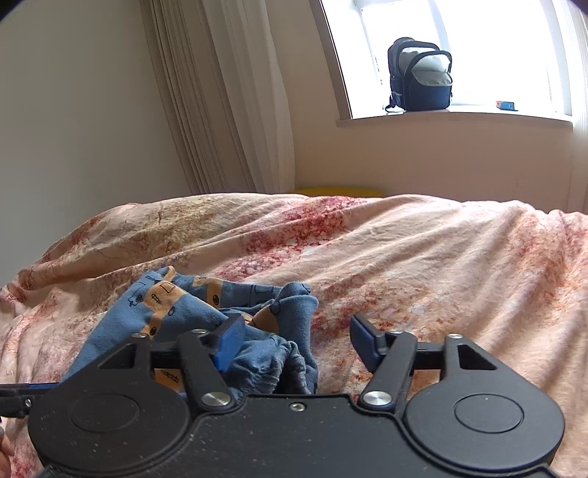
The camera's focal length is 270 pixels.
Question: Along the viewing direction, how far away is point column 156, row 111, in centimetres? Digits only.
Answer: 174.7

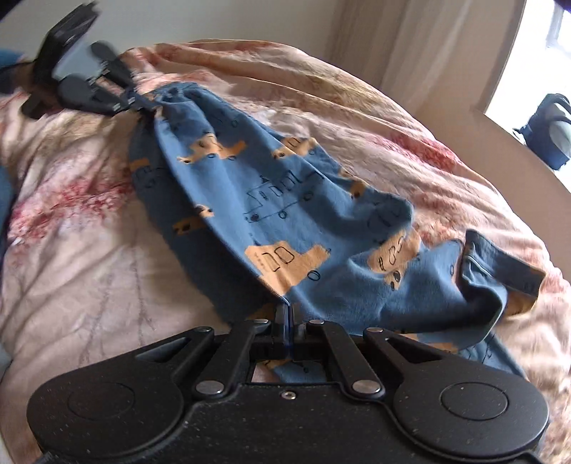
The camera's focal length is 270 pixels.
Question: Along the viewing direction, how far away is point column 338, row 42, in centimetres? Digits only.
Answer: 167.3

